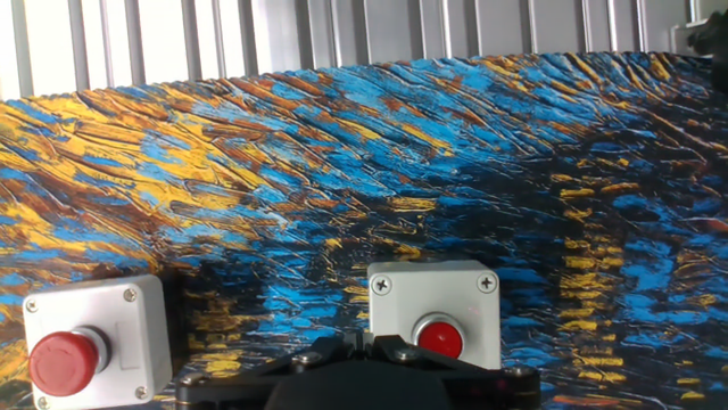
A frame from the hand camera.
Q: The spot at (672,178) further away than the spot at (104,335)?
A: Yes
Q: How far off is the spot at (353,215) from whoever took this picture? A rough figure will do.
A: 15 inches
Q: Guess how far the spot at (226,355) is from the lens. A rough figure will do.
A: 15 inches
Q: i need the depth for the spot at (413,29)
A rough figure will do.
A: 15 inches
Q: Depth reading at the spot at (116,259)? A rough figure will do.
A: 14 inches
